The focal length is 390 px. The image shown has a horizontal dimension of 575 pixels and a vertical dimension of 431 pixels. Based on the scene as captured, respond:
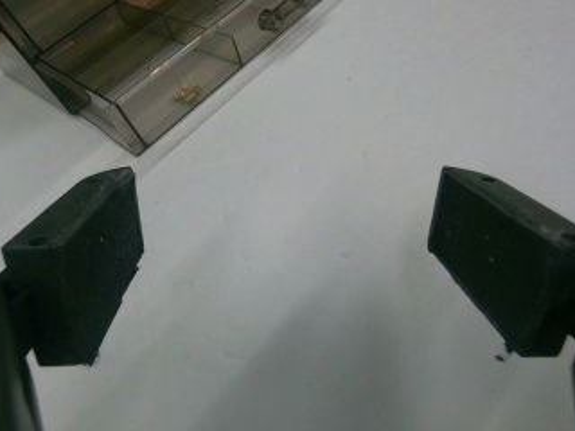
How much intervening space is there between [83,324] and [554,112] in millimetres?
172

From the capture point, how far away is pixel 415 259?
0.422 feet

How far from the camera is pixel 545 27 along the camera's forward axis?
181 mm

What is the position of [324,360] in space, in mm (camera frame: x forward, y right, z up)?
(116, 11, -43)

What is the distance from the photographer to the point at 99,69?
252 millimetres

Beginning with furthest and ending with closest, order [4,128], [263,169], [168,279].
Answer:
[4,128] → [263,169] → [168,279]

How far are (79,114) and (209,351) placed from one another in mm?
182

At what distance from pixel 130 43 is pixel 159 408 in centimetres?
24.2

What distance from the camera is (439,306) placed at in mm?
118

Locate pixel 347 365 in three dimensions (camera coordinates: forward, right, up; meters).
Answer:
(0.113, 0.017, -0.044)

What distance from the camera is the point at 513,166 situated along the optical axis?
14.2cm

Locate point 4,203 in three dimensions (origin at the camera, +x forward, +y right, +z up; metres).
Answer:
(0.196, -0.150, 0.006)

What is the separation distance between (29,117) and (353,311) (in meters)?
0.245

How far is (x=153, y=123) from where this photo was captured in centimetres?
19.1

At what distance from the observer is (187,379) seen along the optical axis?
0.120m

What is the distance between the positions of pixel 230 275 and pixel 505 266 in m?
0.088

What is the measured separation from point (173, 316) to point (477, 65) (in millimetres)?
167

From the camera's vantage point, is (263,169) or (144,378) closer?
(144,378)

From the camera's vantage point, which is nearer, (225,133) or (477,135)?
(477,135)

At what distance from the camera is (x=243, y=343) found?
12.3 cm

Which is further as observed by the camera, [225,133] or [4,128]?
[4,128]

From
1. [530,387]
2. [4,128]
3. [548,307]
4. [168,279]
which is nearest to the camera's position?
[548,307]

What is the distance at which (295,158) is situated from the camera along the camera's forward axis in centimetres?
16.7
